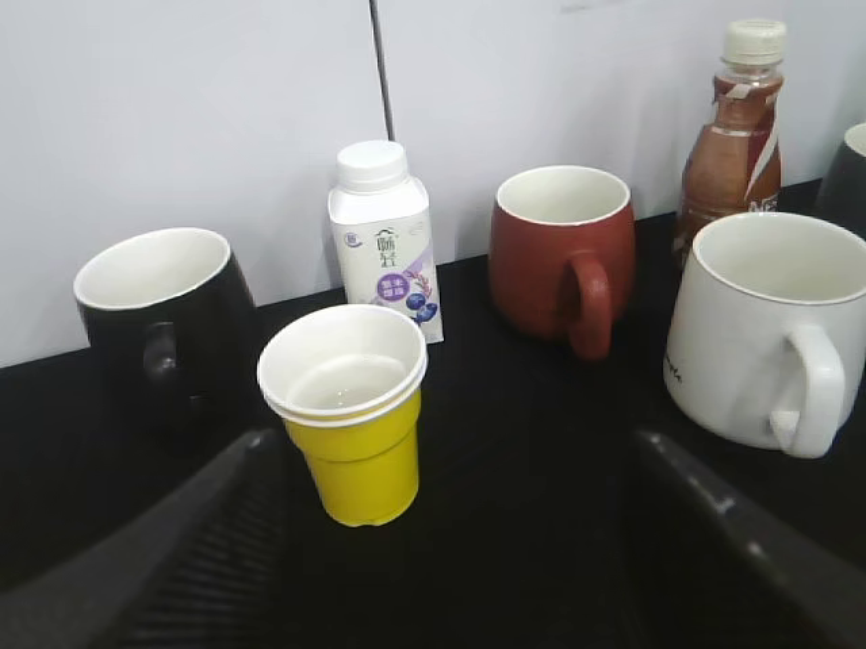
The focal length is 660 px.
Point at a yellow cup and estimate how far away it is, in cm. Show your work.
Pixel: (341, 372)
Edge pixels: (314, 312), (414, 497)
Apparent size = √((414 − 314)² + (497 − 312)²) = 210 px
True size ≈ 9.7 cm
Distance from the camera = focal length × true size ÷ apparent size = 660 × 9.7 ÷ 210 = 30.5 cm
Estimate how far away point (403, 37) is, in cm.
39.1
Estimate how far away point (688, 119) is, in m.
0.491
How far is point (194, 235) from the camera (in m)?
0.376
